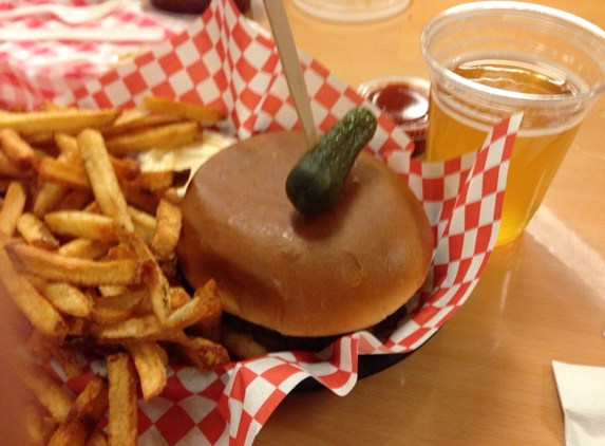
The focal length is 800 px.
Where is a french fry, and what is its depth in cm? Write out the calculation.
Position in the image: (75, 267)
Endpoints: (8, 255), (142, 277)
Span in the image = √((142 - 8)² + (277 - 255)²) = 136 px
Physical span ≈ 5.7 cm
Depth = focal length · physical span / span in the image = 800 · 5.7 / 136 = 33.5 cm
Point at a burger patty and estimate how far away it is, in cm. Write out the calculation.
Position in the image: (302, 342)
Endpoints: (226, 326), (395, 328)
Span in the image = √((395 - 226)² + (328 - 326)²) = 169 px
Physical span ≈ 7.9 cm
Depth = focal length · physical span / span in the image = 800 · 7.9 / 169 = 37.4 cm
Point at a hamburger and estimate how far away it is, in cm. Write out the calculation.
Position in the image: (298, 248)
Endpoints: (184, 225), (427, 272)
Span in the image = √((427 - 184)² + (272 - 225)²) = 248 px
Physical span ≈ 11.4 cm
Depth = focal length · physical span / span in the image = 800 · 11.4 / 248 = 36.8 cm
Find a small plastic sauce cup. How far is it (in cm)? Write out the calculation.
Position in the image: (401, 104)
Endpoints: (378, 78), (426, 137)
Span in the image = √((426 - 378)² + (137 - 78)²) = 76 px
Physical span ≈ 4.8 cm
Depth = focal length · physical span / span in the image = 800 · 4.8 / 76 = 50.5 cm
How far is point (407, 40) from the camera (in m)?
0.637
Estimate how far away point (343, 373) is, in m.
0.339
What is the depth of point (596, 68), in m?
0.416
